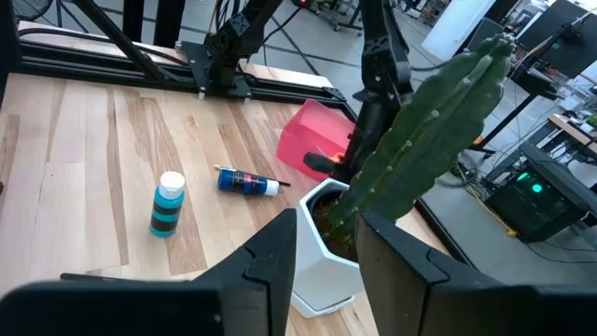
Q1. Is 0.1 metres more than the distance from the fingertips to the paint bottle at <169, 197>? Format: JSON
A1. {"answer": false}

